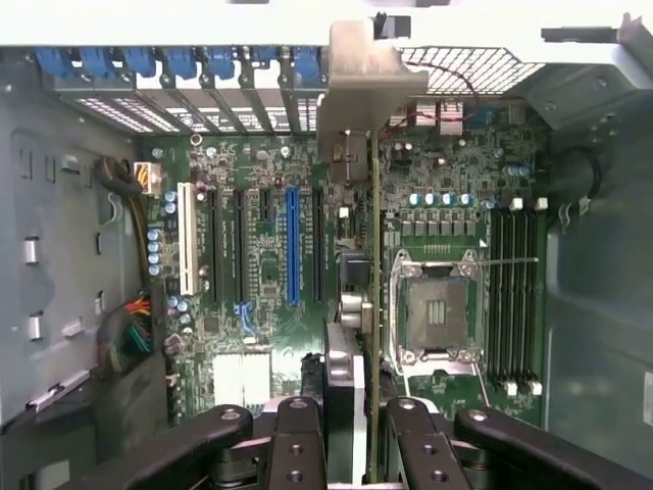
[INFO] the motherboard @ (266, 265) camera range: 12.6 inches.
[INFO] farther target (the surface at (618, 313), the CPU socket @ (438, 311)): The CPU socket @ (438, 311).
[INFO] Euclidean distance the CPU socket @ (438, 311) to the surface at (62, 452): 10.3 inches.
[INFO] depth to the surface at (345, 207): 12.6 inches.
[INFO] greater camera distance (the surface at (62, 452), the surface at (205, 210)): The surface at (205, 210).
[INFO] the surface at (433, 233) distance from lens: 12.5 inches.
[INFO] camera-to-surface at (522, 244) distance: 12.7 inches.
